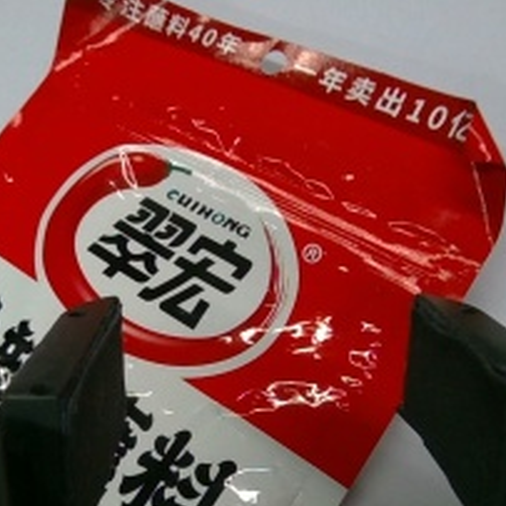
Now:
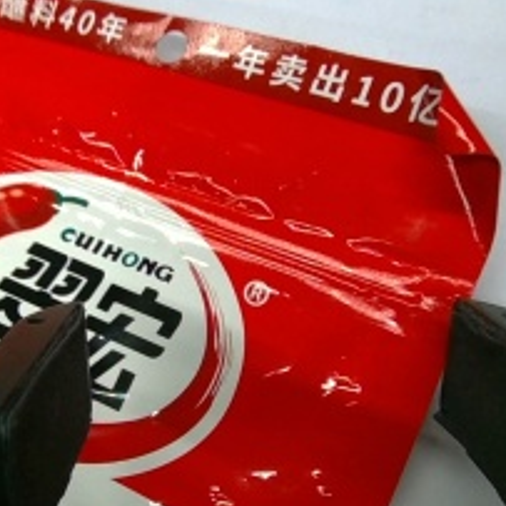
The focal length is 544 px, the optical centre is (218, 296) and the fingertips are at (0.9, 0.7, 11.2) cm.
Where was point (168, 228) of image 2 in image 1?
[250, 197]
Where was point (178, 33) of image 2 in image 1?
[279, 53]
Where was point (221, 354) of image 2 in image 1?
[279, 296]
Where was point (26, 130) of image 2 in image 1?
[151, 114]
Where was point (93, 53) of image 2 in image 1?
[211, 61]
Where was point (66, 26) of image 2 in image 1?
[193, 38]
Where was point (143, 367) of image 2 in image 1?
[217, 299]
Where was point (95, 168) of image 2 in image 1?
[201, 147]
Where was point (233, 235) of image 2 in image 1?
[300, 208]
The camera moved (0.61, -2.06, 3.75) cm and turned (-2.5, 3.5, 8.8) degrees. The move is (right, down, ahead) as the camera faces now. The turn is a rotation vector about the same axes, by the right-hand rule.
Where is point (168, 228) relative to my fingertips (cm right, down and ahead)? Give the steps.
In image 1: (250, 197)
Lens distortion: small
With the camera's turn undone = (250, 197) rotated by (2.5, -3.5, -8.8) degrees = (200, 171)
Disparity in y = 171 - 228 = -57 px
Pixels from centre = 171 - 296 = -125 px
Depth = (focal length · move down - pixels from centre · move ahead) / disparity = (544 · (-2.06) - (-125) · 3.75) / (-57) = (-1120.64 - (-468.75)) / (-57) = -651.89 / (-57) = 11.4 cm
Right of the camera = (x - centre x) · depth / focal length = (168 - 218) · 11.4 / 544 = -1.0 cm
Down from the camera = (y - centre y) · depth / focal length = (228 - 296) · 11.4 / 544 = -1.4 cm
From the fingertips = (right, down, depth) - fingertips = (-1.0, -1.4, 11.4) - (0.9, 0.7, 11.2) = (-1.9, -2.1, 0.2) cm
Between the fingers? no
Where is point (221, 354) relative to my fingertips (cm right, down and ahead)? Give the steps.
In image 1: (279, 296)
Lens distortion: small
With the camera's turn undone = (279, 296) rotated by (2.5, -3.5, -8.8) degrees = (243, 266)
Disparity in y = 266 - 354 = -88 px
Pixels from centre = 266 - 296 = -30 px
Depth = (focal length · move down - pixels from centre · move ahead) / disparity = (544 · (-2.06) - (-30) · 3.75) / (-88) = (-1120.64 - (-112.5)) / (-88) = -1008.14 / (-88) = 11.5 cm
Right of the camera = (x - centre x) · depth / focal length = (221 - 218) · 11.5 / 544 = 0.1 cm
Down from the camera = (y - centre y) · depth / focal length = (354 - 296) · 11.5 / 544 = 1.2 cm
From the fingertips = (right, down, depth) - fingertips = (0.1, 1.2, 11.5) - (0.9, 0.7, 11.2) = (-0.8, 0.5, 0.3) cm
Between the fingers? yes
